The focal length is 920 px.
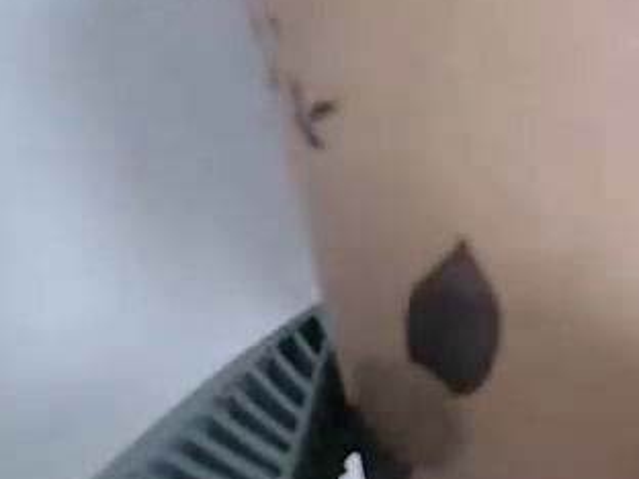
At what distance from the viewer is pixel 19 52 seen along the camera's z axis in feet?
0.48

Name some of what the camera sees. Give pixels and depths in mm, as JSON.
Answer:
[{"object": "cup", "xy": [566, 27], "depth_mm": 64}]

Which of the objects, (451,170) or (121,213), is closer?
(451,170)

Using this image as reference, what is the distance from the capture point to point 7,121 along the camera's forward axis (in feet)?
0.49

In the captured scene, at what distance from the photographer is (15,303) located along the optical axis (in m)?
0.16

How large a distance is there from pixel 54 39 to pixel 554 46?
0.326 ft

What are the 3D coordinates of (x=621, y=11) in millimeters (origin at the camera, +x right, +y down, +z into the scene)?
(21, -16, 63)

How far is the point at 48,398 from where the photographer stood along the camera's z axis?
0.524 ft

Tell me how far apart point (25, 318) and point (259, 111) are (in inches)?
2.01

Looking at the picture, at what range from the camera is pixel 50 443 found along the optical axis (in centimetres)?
16.2

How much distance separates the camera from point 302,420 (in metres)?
0.10

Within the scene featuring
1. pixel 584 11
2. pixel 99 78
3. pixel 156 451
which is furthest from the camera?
pixel 99 78

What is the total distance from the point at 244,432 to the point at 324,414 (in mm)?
10

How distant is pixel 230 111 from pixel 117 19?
2.2cm

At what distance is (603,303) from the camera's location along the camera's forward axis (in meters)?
0.07

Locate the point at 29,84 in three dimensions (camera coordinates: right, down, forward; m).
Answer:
(-0.044, -0.024, 0.147)

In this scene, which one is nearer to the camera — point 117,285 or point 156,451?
point 156,451

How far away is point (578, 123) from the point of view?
2.66 inches
